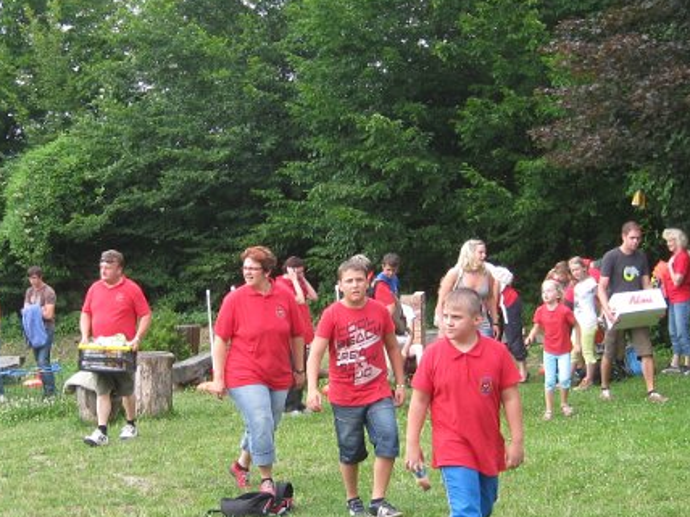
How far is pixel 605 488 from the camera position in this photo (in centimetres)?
870

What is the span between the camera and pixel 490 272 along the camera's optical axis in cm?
1067

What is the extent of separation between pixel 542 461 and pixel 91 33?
27.1 m

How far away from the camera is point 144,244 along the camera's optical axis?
30.6 meters

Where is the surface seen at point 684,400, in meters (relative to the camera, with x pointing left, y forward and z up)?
(-3.81, 13.71, -1.59)

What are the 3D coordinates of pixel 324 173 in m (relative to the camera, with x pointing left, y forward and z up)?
(0.44, 25.98, 1.87)

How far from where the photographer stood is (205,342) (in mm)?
23275

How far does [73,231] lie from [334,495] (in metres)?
21.5

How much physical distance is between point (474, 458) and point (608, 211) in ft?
52.4

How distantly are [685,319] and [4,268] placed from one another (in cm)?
1923

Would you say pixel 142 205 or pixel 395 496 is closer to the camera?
pixel 395 496

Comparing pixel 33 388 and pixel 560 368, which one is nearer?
pixel 560 368

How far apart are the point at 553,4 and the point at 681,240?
883 centimetres

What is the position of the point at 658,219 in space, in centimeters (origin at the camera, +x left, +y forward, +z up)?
(-509, 1969, 64)

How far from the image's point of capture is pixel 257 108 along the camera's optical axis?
28445 mm

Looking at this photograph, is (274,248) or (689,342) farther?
(274,248)

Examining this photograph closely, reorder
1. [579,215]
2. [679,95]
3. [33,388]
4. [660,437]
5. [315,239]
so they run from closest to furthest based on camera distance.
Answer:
[660,437] < [679,95] < [33,388] < [579,215] < [315,239]

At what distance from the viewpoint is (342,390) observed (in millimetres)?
7859

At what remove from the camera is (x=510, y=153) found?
22535 mm

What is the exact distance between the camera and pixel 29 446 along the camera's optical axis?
39.7 feet

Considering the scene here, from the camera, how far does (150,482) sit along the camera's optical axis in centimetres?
975

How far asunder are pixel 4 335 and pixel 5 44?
10338mm

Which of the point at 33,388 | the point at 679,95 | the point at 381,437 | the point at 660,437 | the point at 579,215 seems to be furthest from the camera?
the point at 579,215
